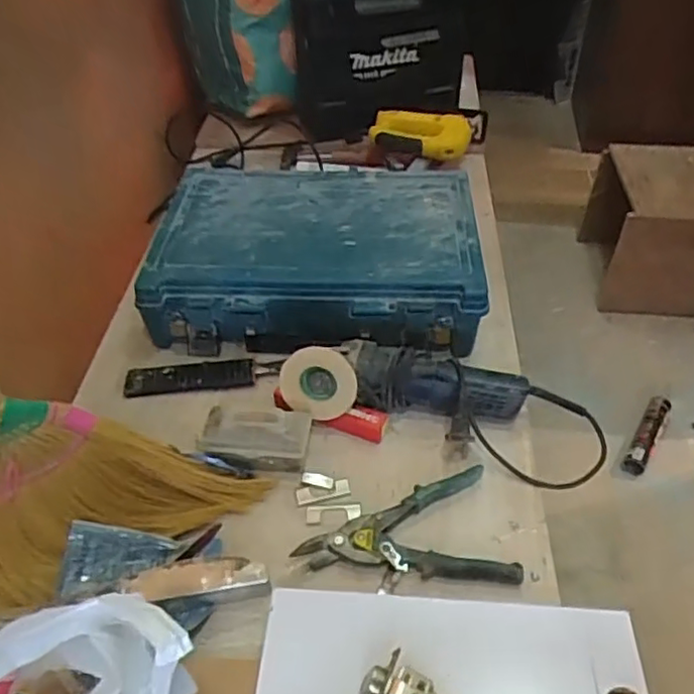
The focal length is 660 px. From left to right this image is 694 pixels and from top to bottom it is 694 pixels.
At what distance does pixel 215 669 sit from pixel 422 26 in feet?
3.73

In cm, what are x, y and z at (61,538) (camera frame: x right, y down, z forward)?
(-30.5, 20.4, 70.2)

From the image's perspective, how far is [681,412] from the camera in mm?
1532

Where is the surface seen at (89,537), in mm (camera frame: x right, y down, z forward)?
(-272, 201, 695)

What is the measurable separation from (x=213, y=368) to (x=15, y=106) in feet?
1.83

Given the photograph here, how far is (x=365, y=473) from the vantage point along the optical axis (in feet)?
2.63

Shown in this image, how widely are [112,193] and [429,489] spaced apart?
889mm

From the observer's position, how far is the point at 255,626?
664 millimetres

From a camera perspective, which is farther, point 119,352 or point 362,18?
point 362,18

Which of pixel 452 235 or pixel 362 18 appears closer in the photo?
pixel 452 235

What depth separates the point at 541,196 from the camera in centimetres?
223.4

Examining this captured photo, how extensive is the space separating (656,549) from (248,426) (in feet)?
3.16

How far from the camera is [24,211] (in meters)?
1.24

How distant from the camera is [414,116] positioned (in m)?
1.25

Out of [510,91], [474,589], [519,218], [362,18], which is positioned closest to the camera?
[474,589]

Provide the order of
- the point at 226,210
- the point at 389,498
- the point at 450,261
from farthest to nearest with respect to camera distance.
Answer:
the point at 226,210 > the point at 450,261 > the point at 389,498

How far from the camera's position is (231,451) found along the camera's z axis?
0.77m

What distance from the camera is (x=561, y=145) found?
8.515 ft

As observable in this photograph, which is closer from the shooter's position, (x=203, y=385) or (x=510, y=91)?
(x=203, y=385)

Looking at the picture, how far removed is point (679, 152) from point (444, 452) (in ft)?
4.70

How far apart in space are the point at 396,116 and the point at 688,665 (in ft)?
3.66

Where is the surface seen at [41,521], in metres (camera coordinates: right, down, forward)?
(-0.321, 0.183, 0.691)

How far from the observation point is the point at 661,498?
4.569 ft
